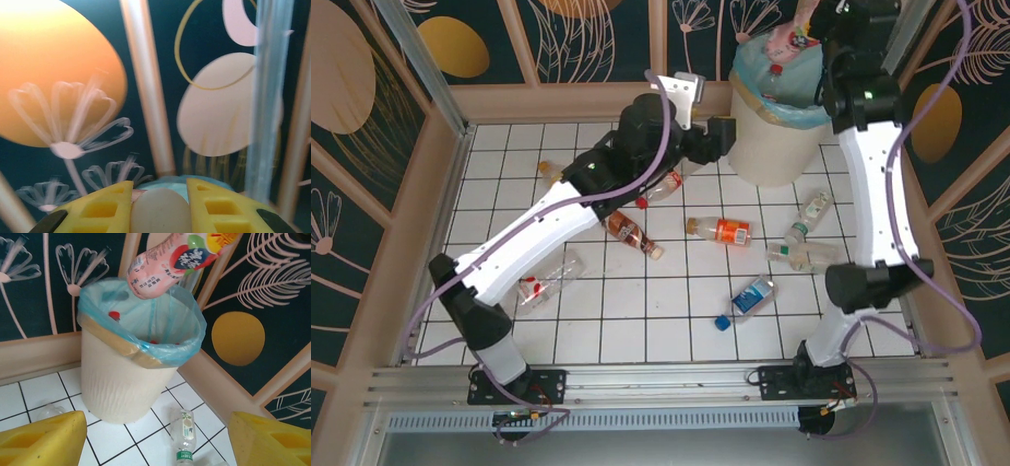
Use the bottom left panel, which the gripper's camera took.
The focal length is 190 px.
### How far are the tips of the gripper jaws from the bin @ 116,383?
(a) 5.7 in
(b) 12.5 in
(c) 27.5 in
(b) 12.5 in

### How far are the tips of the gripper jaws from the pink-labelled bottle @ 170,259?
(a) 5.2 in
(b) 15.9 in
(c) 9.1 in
(c) 9.1 in

